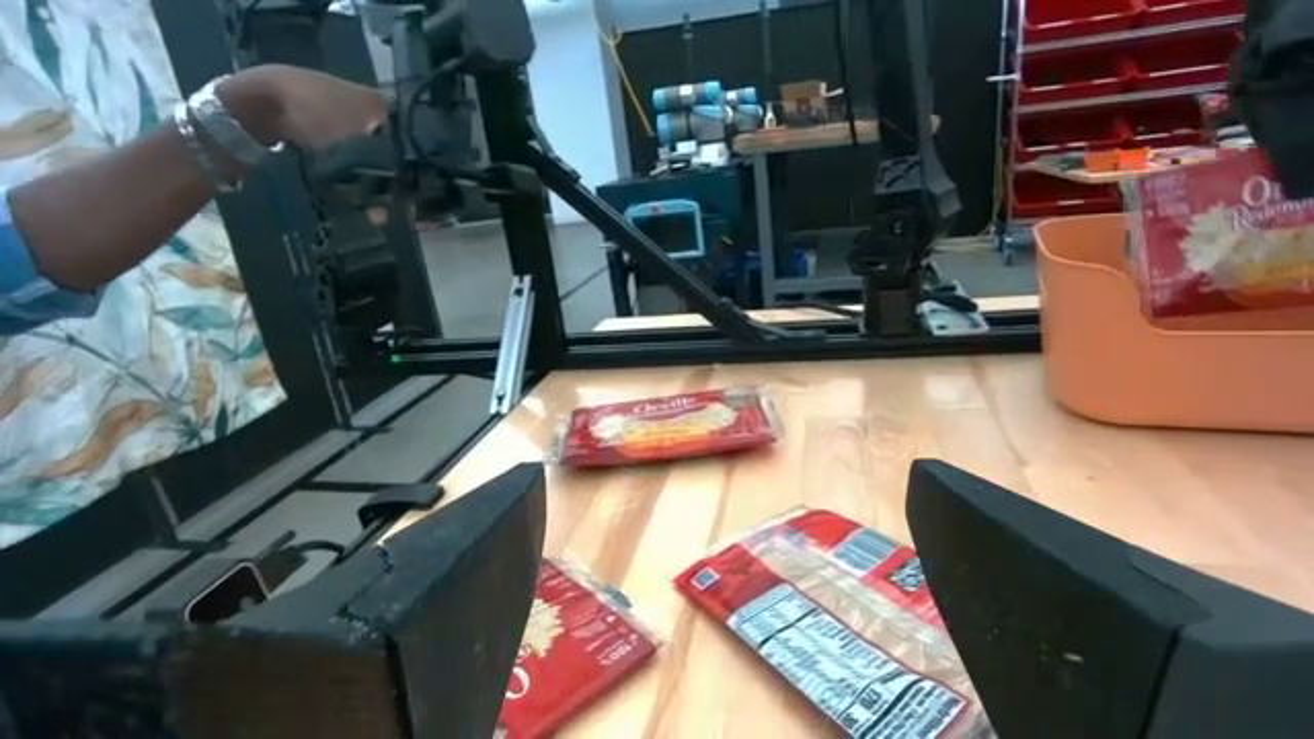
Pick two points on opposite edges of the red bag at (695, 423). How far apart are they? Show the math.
Real span ≈ 16.9 cm
Endpoints: (557, 441), (775, 414)
Span in the image = √((775 - 557)² + (441 - 414)²) = 220 px
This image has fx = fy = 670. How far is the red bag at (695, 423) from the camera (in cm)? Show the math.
Depth = focal length · real span / span in the image = 670 · 16.9 / 220 = 51.5 cm
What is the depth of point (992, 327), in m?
0.616
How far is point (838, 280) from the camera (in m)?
2.869
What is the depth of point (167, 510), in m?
2.110
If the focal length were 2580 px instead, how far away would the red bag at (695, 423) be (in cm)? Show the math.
Depth = focal length · real span / span in the image = 2580 · 16.9 / 220 = 198.2 cm
